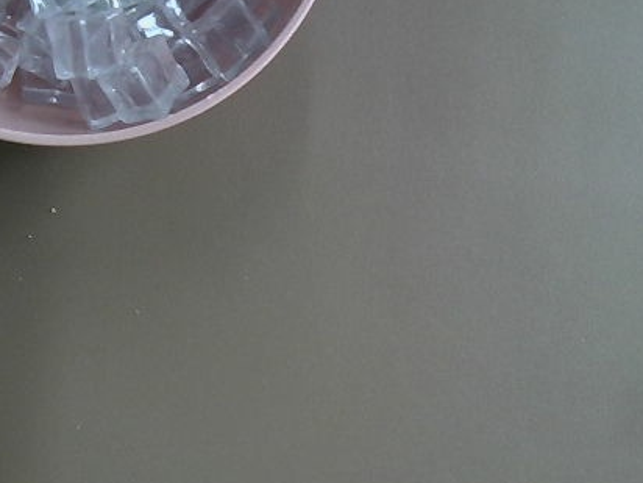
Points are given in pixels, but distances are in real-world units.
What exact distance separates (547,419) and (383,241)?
0.401 ft

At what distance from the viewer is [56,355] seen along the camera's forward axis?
0.329 metres

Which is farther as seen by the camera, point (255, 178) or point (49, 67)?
point (255, 178)

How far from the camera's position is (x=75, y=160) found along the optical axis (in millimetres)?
329

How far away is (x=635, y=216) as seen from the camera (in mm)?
375

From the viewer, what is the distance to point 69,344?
0.330 m

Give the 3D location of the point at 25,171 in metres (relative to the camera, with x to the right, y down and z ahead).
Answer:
(-0.137, -0.033, 0.326)

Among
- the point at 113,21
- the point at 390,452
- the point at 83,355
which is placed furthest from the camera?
the point at 390,452

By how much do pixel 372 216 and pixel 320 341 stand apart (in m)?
0.065

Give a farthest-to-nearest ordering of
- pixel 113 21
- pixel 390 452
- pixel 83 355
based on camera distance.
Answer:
1. pixel 390 452
2. pixel 83 355
3. pixel 113 21

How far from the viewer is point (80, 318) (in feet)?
1.085

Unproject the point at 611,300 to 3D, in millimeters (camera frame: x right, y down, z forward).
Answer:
(144, 30, 374)

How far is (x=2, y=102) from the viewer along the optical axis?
0.904ft

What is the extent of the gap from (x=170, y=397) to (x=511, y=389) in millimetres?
168

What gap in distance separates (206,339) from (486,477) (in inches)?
6.11

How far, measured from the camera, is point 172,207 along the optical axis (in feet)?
1.105

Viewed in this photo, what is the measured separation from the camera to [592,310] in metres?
0.372

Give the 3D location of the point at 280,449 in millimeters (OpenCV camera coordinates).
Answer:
(-20, 101, 347)

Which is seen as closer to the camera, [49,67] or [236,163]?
[49,67]

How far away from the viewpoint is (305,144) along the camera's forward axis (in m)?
0.347

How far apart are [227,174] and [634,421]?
0.786ft

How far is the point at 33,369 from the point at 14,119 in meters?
0.124

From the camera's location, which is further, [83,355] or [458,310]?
[458,310]
